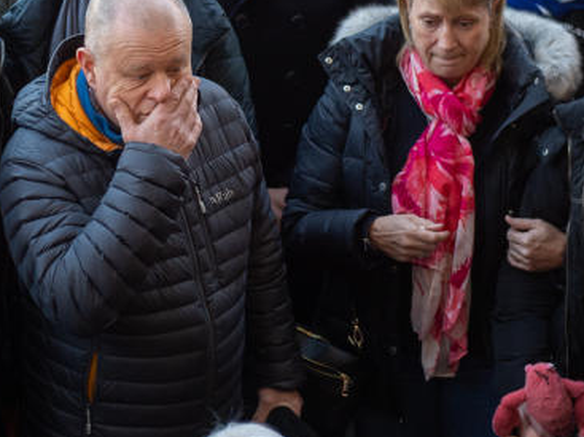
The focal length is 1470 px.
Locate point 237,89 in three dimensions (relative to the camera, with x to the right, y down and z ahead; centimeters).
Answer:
(-17, -40, 460)

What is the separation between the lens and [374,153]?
4.55 meters

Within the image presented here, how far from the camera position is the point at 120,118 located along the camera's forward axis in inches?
146

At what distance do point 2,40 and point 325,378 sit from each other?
1447 millimetres

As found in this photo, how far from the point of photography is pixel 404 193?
179 inches

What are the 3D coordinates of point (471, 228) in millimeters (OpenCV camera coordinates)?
(546, 28, 4546)

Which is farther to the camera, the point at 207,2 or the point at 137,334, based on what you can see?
the point at 207,2

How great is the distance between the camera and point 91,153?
3839mm

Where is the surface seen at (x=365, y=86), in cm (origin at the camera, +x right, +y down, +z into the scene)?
(22, -41, 456)

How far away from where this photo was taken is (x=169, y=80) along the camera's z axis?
371 cm

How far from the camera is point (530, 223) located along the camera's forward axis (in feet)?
14.8

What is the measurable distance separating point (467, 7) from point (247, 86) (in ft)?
2.38

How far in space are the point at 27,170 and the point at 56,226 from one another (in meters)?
0.19

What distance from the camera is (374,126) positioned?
453 cm

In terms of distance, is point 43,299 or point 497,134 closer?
point 43,299

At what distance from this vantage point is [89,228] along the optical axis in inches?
143

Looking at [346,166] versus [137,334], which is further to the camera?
[346,166]

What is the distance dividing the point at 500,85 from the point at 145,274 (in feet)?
4.74

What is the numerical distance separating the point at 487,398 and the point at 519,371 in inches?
6.1

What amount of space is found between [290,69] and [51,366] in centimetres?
168

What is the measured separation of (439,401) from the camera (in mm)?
4698
